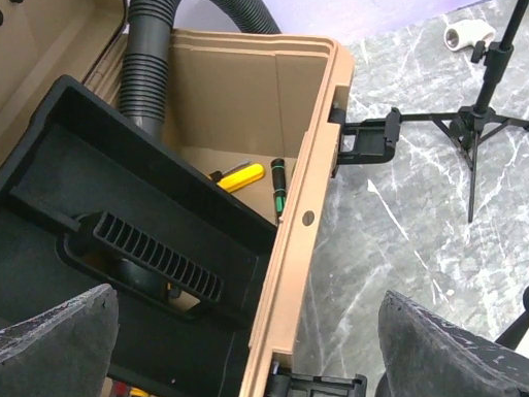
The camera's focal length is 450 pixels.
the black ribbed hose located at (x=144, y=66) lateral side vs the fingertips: Left.
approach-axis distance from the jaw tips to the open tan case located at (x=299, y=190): 0.17 m.
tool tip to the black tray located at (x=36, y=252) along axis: 0.13 m.
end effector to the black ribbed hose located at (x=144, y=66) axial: 0.33 m.
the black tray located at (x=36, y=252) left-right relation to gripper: Left.
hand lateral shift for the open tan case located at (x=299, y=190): Right by 0.03 m.
